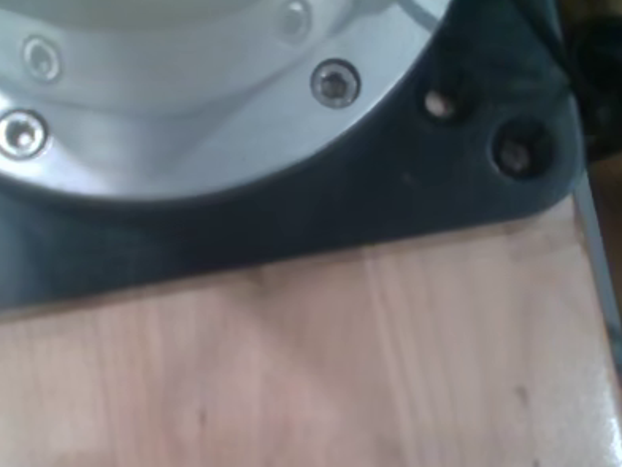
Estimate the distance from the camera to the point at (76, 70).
0.12 m
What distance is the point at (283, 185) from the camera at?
0.16 m
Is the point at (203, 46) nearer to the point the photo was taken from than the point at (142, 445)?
Yes
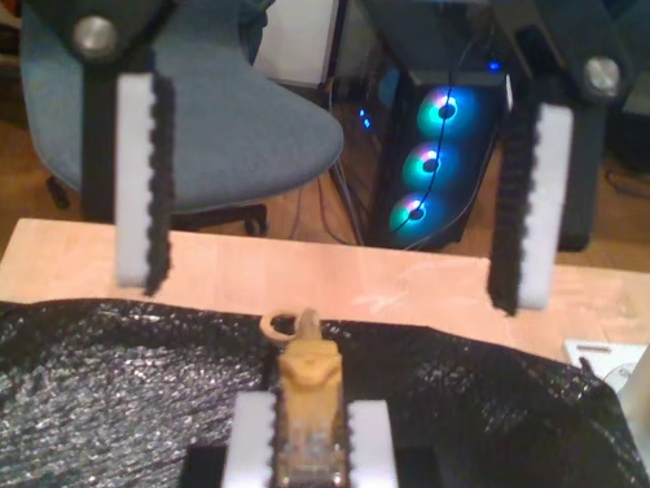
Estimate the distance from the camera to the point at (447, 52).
1.76 m
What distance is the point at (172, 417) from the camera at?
0.46 m
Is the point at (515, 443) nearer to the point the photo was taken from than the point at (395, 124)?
Yes
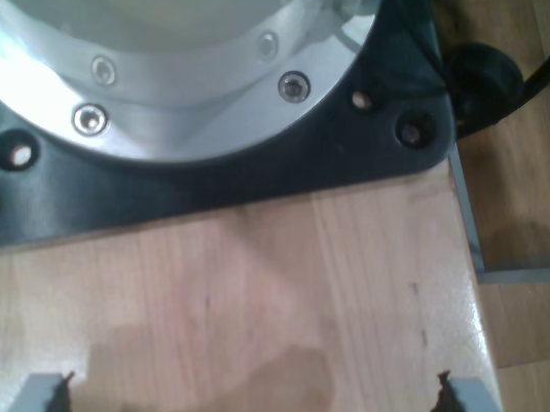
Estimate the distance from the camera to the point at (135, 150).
0.16 m
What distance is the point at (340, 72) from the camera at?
0.16 m
